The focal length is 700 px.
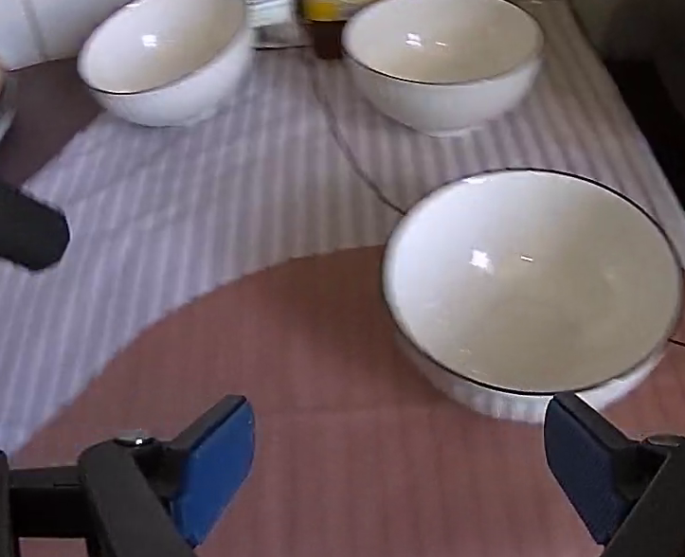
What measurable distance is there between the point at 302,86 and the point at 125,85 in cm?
12.3

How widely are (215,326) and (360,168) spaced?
134mm

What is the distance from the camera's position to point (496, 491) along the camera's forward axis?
0.276 metres

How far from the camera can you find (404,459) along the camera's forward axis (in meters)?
0.291

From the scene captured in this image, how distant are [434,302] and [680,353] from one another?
0.412 feet

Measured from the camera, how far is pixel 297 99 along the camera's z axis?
0.467 metres

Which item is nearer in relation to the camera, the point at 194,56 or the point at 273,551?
the point at 273,551

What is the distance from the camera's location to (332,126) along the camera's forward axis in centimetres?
44.3

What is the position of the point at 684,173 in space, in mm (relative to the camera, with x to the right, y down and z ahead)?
(215, -66, 404)

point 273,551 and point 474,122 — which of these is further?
point 474,122

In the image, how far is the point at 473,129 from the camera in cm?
42.7

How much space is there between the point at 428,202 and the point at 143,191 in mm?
202

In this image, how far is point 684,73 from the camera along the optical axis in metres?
0.370

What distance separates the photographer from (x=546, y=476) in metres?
0.277

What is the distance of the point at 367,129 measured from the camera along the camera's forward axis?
43.9 cm

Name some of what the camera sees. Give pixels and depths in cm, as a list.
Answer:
- counter [238,200]: 40.6 cm

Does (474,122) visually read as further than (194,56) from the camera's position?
No

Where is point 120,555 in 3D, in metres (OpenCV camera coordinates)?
(-0.024, 0.029, 0.068)
